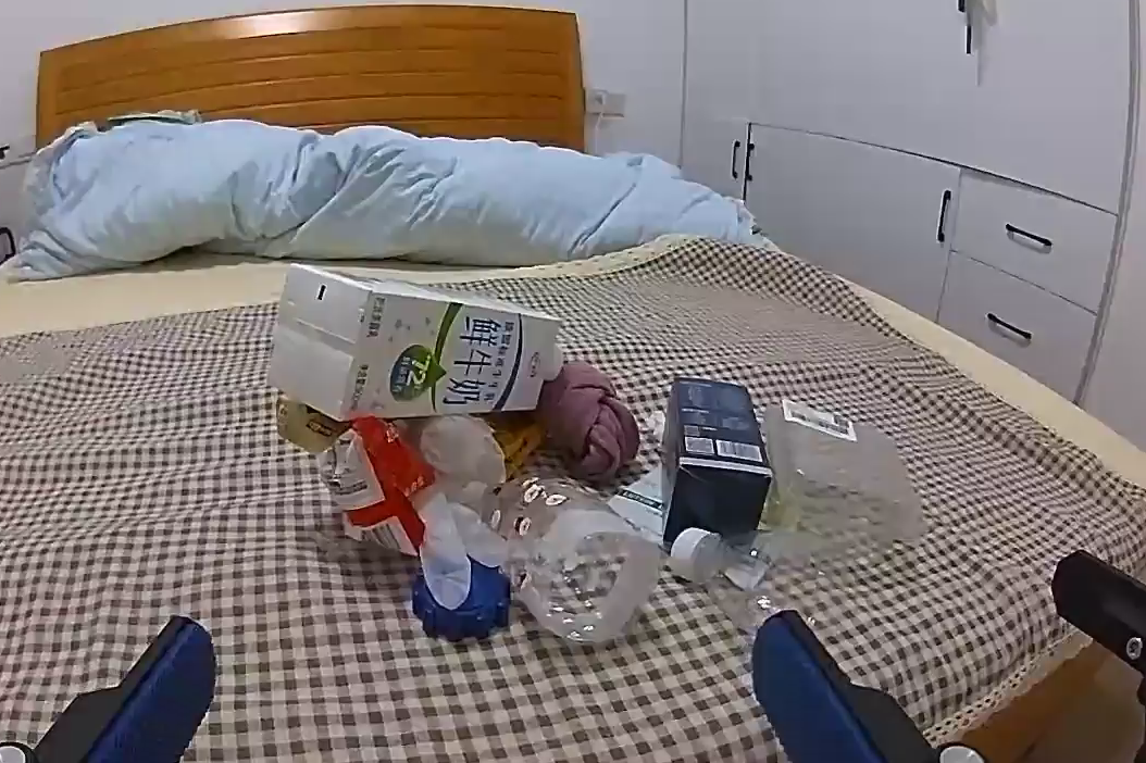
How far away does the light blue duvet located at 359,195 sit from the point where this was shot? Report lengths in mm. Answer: That's 1025 mm.
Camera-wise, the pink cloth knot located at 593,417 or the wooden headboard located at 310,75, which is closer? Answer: The pink cloth knot sits closer.
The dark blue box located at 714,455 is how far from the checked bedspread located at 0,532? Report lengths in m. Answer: About 0.518 m apart.
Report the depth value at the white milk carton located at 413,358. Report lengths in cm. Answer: It's roughly 37.7 cm from the lens.
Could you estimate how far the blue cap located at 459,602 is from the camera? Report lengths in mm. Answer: Its depth is about 340 mm.
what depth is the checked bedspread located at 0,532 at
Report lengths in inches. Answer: I'd say 16.3 in.
